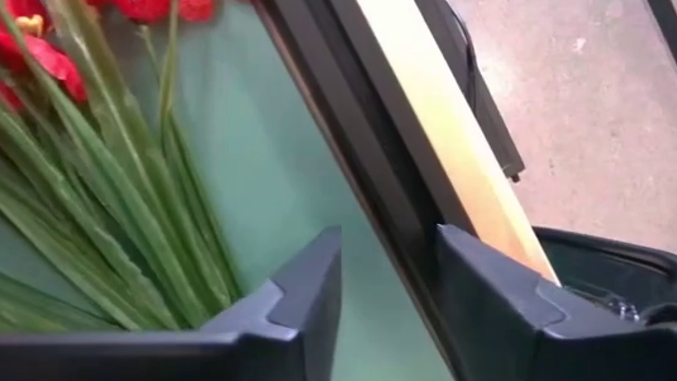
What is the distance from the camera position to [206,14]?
0.098 m

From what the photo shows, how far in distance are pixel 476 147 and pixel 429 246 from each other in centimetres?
2.9

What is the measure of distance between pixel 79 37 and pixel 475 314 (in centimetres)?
9.7

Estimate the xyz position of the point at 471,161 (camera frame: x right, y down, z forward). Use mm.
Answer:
(35, -8, 106)

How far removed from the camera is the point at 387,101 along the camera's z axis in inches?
4.09

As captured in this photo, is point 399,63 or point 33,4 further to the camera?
point 399,63

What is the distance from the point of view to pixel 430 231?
0.106 m

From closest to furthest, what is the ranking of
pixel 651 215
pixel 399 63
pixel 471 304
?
pixel 471 304, pixel 399 63, pixel 651 215

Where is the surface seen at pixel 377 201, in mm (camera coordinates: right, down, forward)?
(10, 3, 107)

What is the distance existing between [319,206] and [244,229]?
21 millimetres

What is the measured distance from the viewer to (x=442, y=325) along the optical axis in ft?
0.363

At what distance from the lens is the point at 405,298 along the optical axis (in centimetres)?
11.3

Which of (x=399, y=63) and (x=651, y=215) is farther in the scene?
(x=651, y=215)

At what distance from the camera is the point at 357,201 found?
112 millimetres

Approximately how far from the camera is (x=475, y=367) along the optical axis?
0.081 m

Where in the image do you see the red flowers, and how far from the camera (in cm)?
[63, 70], 8.4 cm

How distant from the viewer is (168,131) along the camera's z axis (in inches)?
3.93

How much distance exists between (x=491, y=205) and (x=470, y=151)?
15 millimetres
